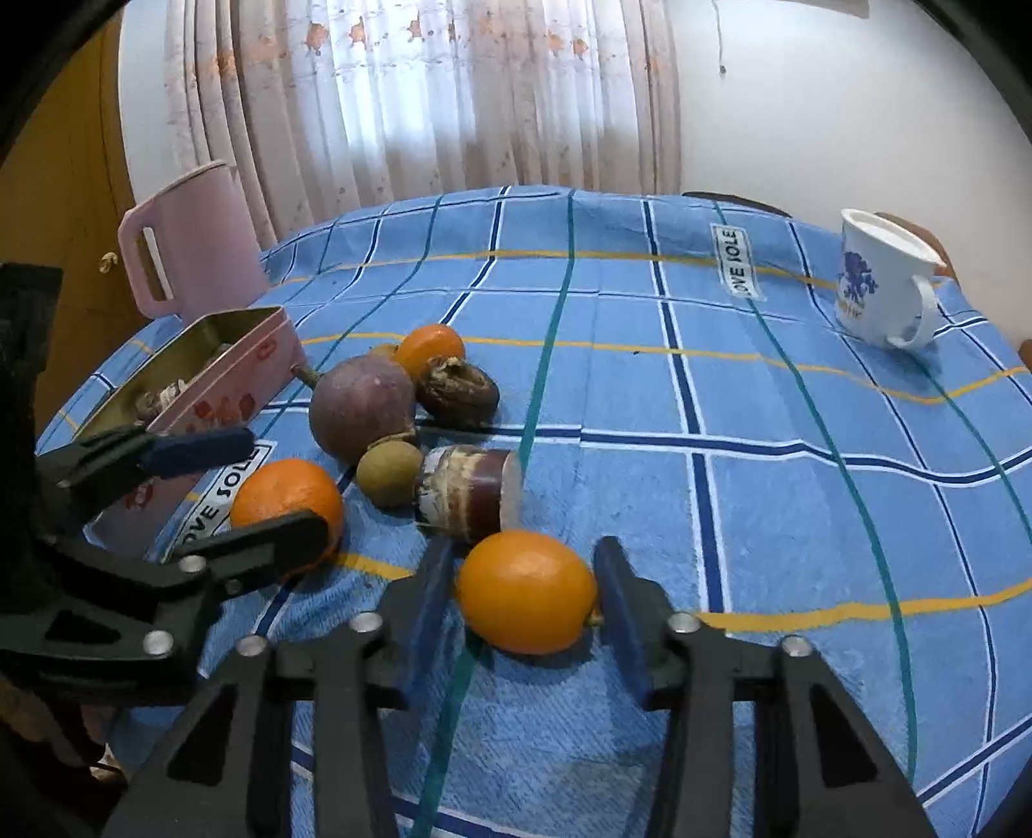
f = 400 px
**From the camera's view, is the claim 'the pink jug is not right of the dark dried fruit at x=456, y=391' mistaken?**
no

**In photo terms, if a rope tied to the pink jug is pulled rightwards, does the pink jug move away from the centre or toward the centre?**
toward the centre

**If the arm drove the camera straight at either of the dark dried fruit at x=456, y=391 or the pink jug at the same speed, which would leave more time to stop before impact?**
the pink jug

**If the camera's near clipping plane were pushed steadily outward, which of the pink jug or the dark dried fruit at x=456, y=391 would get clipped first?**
the dark dried fruit

